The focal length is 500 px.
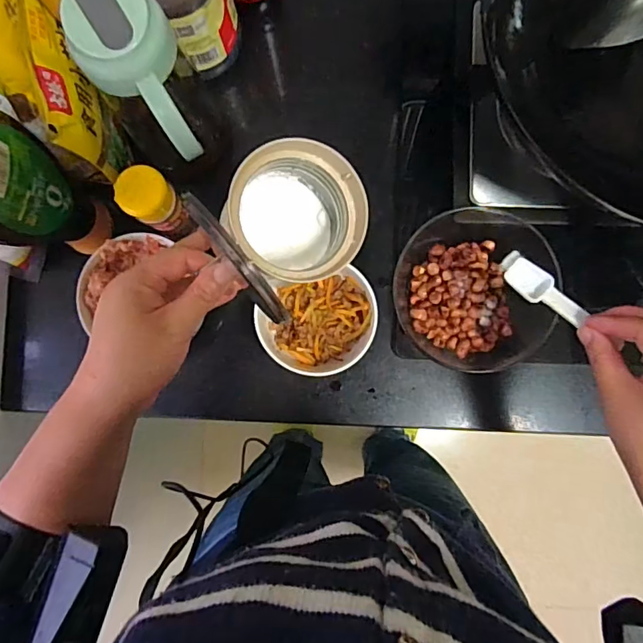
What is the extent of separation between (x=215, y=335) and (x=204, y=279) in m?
0.397

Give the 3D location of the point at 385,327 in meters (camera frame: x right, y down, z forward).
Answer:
(0.062, 0.006, 0.488)

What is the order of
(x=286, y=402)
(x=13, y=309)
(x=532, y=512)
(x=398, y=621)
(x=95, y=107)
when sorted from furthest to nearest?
(x=532, y=512)
(x=286, y=402)
(x=13, y=309)
(x=95, y=107)
(x=398, y=621)

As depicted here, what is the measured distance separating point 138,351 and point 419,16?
460 millimetres

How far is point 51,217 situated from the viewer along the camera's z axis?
0.410 metres

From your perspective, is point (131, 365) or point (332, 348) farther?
point (332, 348)

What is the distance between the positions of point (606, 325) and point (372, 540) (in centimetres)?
19.6

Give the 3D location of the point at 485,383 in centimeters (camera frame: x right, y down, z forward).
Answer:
(16.5, 6.2, 50.5)

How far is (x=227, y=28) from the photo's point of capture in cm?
45.7

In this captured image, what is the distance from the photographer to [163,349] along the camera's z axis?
0.292m

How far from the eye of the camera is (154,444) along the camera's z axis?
1.272 metres

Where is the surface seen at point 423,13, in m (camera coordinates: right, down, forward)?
(0.106, -0.319, 0.522)

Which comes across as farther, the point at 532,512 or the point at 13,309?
the point at 532,512

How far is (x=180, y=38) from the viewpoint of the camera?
42.2 centimetres

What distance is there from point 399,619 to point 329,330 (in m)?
0.291

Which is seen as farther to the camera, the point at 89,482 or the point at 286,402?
the point at 286,402

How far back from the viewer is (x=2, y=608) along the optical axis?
26.3 centimetres

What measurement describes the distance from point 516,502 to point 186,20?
125.1cm

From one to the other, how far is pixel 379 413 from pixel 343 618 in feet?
0.988

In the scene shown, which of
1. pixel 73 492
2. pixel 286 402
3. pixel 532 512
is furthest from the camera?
pixel 532 512

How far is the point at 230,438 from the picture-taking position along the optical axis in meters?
1.370

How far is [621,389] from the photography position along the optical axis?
0.973ft

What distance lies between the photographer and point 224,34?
1.505 feet
